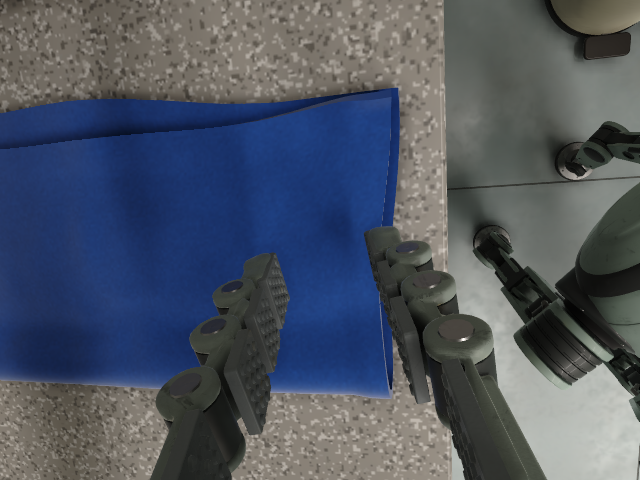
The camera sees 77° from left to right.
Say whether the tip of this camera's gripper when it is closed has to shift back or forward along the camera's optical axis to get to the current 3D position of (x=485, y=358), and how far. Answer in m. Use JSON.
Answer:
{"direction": "back", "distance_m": 0.064}

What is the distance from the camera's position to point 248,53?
204mm

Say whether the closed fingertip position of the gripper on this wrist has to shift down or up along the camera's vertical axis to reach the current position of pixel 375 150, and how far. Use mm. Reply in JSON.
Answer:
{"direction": "up", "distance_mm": 61}

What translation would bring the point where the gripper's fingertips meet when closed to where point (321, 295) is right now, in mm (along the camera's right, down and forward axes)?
(-1, 12, 67)

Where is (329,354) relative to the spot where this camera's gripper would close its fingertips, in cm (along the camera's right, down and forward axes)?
(0.3, 4.3, 6.4)

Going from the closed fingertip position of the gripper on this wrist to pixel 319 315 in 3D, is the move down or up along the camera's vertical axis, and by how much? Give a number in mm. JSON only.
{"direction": "down", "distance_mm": 23}

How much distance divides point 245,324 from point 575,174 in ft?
3.59

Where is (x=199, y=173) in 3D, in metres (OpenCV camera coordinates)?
(-0.063, -0.035, 0.212)

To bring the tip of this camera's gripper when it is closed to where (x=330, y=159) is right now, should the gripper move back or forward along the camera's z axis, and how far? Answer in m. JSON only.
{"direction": "forward", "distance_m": 0.051}

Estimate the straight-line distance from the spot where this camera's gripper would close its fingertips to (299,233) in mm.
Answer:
66

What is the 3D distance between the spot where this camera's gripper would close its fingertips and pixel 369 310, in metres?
0.07

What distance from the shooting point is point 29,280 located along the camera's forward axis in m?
0.24

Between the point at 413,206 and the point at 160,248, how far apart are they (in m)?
0.14

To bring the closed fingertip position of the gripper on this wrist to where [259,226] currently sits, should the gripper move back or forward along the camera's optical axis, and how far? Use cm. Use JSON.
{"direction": "forward", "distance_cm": 6.4}

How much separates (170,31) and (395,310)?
0.622 feet

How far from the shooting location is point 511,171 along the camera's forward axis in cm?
104.2

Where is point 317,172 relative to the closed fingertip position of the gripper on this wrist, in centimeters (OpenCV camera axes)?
(-0.4, -5.1, 5.4)

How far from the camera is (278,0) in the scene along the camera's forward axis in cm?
19.7

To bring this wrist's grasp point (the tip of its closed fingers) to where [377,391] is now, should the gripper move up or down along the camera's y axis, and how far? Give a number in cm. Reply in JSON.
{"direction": "down", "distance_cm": 6.0}

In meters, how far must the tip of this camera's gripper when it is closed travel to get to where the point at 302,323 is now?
0.08
